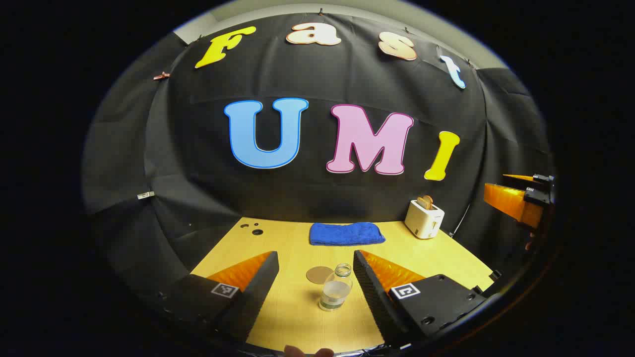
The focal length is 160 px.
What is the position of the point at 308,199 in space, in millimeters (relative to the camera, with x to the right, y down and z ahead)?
(-53, 90, 708)

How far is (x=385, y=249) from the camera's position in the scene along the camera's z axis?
1.937ft

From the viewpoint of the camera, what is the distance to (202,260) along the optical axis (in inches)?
16.25

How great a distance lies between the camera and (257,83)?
0.488 meters

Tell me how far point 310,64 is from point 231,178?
646 mm

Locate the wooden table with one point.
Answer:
(298, 317)

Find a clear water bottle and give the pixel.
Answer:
(336, 293)

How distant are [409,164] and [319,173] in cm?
42.1

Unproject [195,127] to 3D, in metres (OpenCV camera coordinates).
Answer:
(-0.565, -0.277, 0.518)

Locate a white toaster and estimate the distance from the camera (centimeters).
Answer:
[424, 218], 62.7 centimeters

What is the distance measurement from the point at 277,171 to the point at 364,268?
0.591 metres

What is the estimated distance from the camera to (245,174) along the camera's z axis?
0.635m

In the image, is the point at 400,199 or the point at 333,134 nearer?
the point at 333,134

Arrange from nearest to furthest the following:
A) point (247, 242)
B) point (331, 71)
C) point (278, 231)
point (331, 71) < point (247, 242) < point (278, 231)

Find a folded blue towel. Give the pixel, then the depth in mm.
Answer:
(347, 233), 686 mm

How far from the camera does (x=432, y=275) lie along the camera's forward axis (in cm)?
38.0

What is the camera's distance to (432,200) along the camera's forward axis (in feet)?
2.453

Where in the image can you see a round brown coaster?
[319, 274]

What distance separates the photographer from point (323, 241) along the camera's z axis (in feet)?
2.056

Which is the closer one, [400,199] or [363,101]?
[363,101]

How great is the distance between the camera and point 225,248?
0.519 m

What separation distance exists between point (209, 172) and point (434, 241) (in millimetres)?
1149
